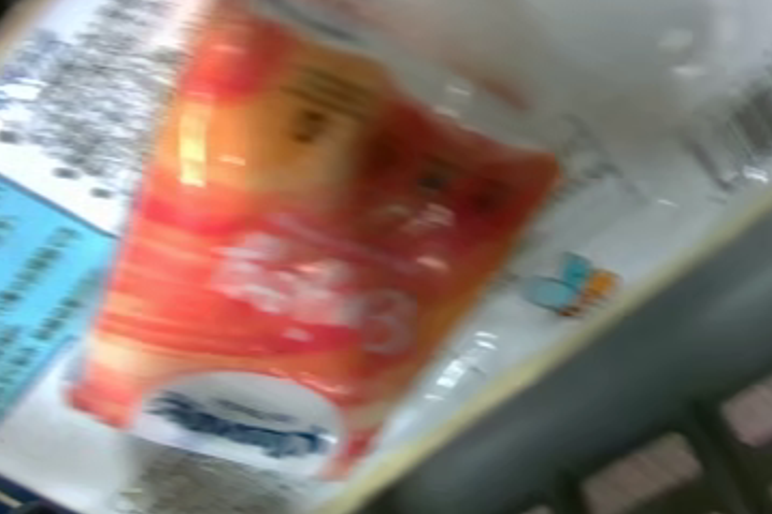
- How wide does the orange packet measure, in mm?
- Approx. 51 millimetres
